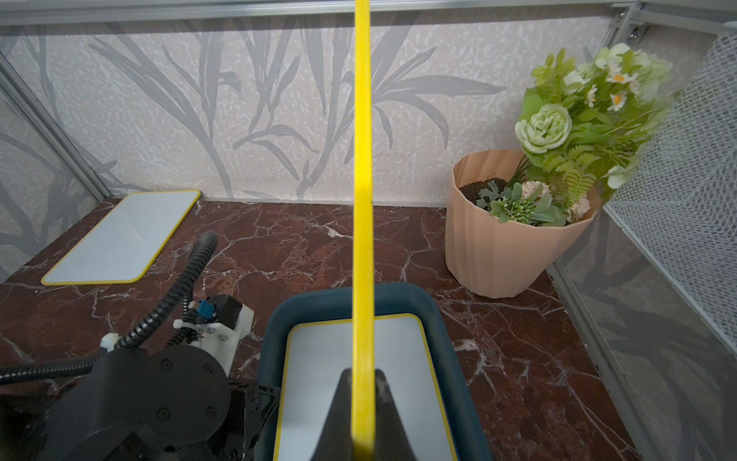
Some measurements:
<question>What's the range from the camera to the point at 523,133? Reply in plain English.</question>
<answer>Seen from the camera, the point at 523,133 lies at a depth of 32.1 cm.</answer>
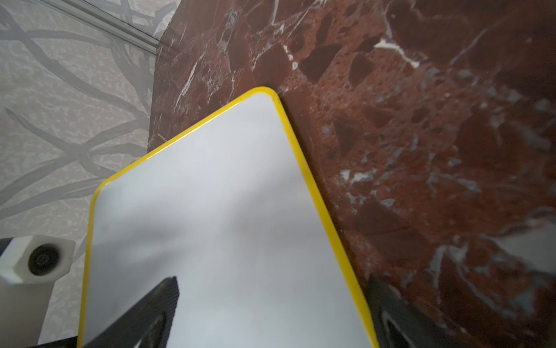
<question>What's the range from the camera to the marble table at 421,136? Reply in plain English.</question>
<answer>Seen from the camera, the marble table at 421,136 lies at a depth of 8.9 cm.</answer>
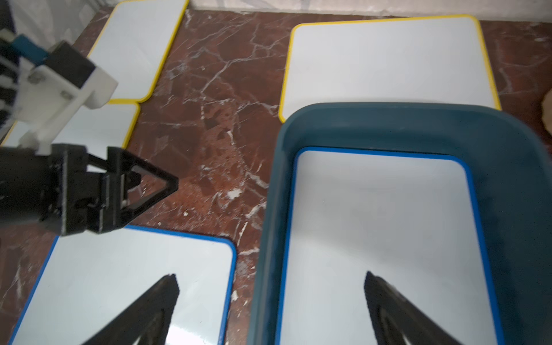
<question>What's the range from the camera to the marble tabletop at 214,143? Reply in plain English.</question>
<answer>Seen from the camera, the marble tabletop at 214,143 lies at a depth of 32.4 cm.</answer>
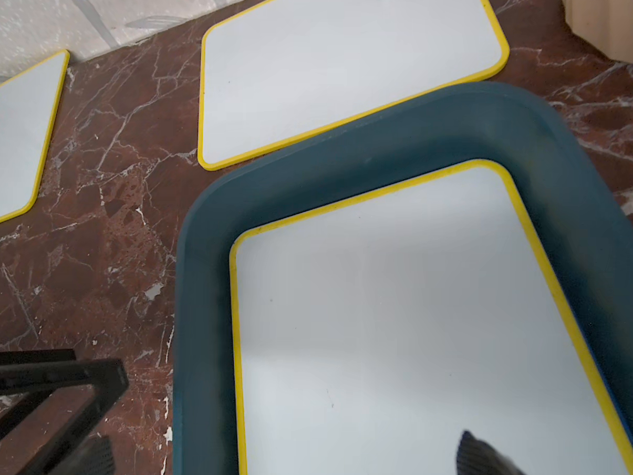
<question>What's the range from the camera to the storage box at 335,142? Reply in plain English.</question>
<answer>Seen from the camera, the storage box at 335,142 lies at a depth of 25.7 cm.</answer>
